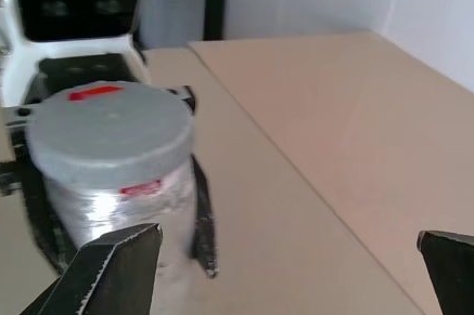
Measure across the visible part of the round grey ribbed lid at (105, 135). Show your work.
Physical span ≈ 5.0 cm
Opposite edges: (27, 135), (193, 135)
Span in pixels = 193 − 27 = 166 px
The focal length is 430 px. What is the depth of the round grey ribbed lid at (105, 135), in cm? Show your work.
Depth = focal length × physical span / span in pixels = 430 × 5.0 / 166 = 13.0 cm
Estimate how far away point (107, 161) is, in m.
0.121
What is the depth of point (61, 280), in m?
0.068
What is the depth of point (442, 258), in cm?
9.4
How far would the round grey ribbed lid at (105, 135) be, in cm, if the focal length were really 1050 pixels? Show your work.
Depth = focal length × physical span / span in pixels = 1050 × 5.0 / 166 = 31.6 cm
